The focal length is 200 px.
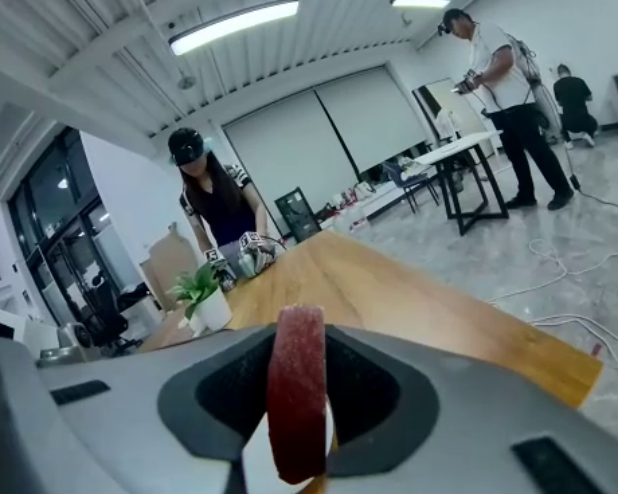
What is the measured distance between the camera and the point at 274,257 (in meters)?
0.958

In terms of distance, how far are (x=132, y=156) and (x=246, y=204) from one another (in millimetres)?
3343

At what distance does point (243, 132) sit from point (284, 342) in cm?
372.8

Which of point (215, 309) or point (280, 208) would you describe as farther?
point (280, 208)

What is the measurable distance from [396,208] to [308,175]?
164.6 cm

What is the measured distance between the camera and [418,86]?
3105mm

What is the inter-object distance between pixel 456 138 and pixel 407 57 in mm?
2163

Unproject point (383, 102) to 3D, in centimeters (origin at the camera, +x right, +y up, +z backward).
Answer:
(150.8, 283.5, -334.2)

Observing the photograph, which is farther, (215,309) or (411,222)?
(411,222)

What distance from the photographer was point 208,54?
1.606 m

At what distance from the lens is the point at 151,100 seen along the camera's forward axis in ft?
5.880

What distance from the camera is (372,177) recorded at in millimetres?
3671

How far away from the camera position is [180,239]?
2993mm

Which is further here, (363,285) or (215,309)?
(215,309)

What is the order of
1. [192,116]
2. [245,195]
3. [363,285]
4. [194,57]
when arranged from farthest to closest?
[192,116]
[194,57]
[245,195]
[363,285]

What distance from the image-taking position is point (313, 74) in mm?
2819

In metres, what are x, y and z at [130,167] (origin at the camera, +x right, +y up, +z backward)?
(-3.046, 1.318, -2.617)

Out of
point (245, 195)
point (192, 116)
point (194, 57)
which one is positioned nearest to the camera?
point (245, 195)

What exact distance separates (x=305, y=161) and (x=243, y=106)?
4.613ft

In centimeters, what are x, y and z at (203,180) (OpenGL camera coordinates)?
(-54.4, 33.8, -93.7)

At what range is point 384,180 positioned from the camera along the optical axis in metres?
3.734

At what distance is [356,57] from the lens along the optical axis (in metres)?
2.841

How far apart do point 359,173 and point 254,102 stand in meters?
2.239
